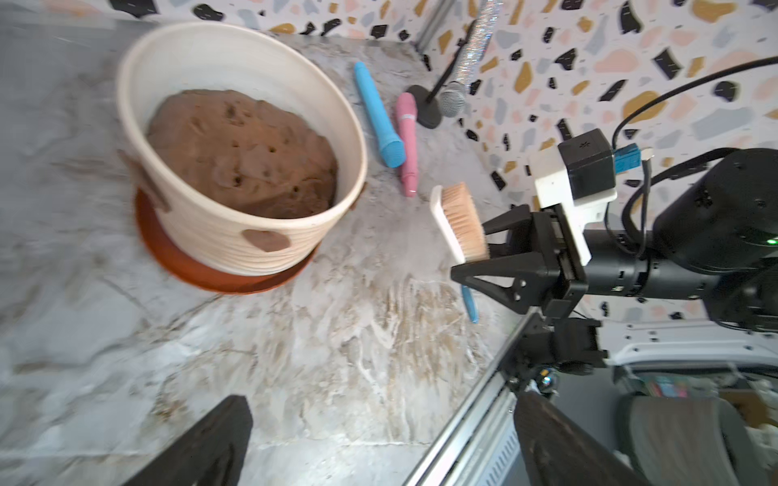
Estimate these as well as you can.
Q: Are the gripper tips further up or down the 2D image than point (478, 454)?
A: up
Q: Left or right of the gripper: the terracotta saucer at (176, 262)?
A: left
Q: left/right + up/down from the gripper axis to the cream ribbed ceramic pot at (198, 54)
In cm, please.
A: left: 17.9, up: 12.9
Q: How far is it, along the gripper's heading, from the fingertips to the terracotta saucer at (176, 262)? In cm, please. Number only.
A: 21.4
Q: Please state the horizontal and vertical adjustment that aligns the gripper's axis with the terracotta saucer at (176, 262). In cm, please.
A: left: 23.8, down: 6.3
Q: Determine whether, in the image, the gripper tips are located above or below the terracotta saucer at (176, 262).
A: below
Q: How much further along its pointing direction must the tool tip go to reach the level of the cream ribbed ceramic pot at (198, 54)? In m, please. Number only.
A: 0.254
